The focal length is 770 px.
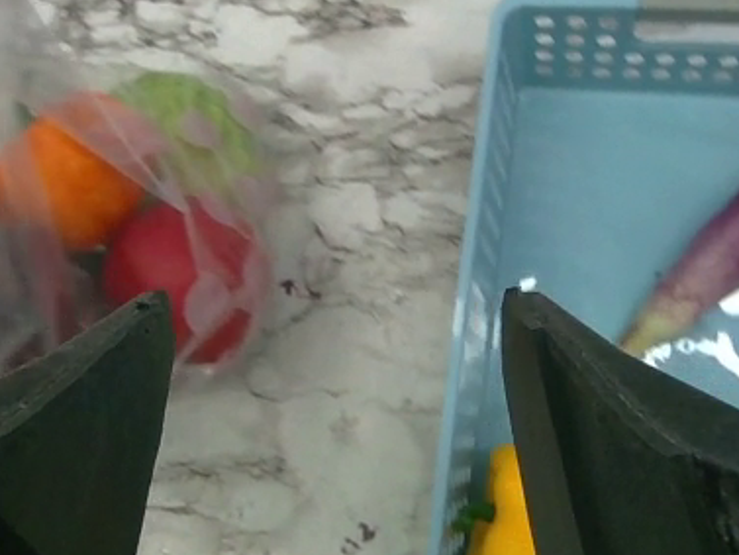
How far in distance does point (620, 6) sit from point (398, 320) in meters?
0.19

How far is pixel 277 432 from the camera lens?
0.42 metres

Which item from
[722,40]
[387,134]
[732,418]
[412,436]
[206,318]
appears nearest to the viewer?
[732,418]

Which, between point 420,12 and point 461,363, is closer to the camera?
point 461,363

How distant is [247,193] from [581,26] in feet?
0.59

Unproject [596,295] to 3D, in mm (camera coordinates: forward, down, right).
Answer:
(393, 9, 116)

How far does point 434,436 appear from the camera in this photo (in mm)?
403

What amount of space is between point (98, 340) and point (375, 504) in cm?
30.9

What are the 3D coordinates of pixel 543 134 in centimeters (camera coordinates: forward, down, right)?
(41.4, -7.8, 9.5)

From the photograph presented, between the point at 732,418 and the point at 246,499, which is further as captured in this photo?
the point at 246,499

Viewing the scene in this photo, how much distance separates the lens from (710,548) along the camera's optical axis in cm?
6.5

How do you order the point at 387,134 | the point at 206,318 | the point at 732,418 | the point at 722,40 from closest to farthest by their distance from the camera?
the point at 732,418 < the point at 206,318 < the point at 722,40 < the point at 387,134

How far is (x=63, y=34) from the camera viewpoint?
50.3cm

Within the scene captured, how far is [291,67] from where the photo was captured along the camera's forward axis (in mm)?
460

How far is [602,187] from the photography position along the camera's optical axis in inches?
15.83

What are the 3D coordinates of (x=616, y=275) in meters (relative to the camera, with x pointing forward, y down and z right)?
(0.393, -0.001, 0.126)

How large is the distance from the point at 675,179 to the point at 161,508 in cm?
32.5

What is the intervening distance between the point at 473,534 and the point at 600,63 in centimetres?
23.4

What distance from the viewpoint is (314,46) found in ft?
1.51

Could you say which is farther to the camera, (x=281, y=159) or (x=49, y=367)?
(x=281, y=159)

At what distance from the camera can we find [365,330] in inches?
16.57

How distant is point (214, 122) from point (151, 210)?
7.9 centimetres

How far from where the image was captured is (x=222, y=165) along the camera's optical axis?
0.37 meters
